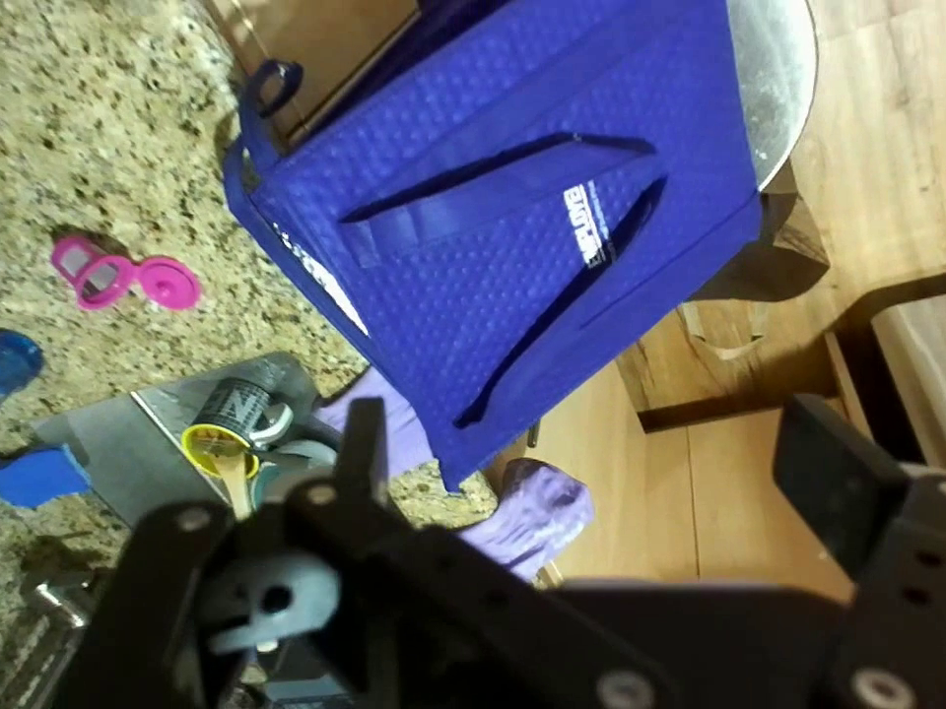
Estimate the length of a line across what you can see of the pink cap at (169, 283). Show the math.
Real size ≈ 5.3 cm
Endpoints: (140, 267), (198, 299)
Size in the image = sqrt((198 - 140)^2 + (299 - 267)^2) = 66 px
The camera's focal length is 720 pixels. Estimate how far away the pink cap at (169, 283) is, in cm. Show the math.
Depth = focal length * real size / size in the image = 720 * 5.3 / 66 = 57.8 cm
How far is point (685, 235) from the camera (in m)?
0.579
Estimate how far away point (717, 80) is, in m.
0.514
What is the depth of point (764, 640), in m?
0.087
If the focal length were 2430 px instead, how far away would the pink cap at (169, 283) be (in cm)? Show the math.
Depth = focal length * real size / size in the image = 2430 * 5.3 / 66 = 195.1 cm
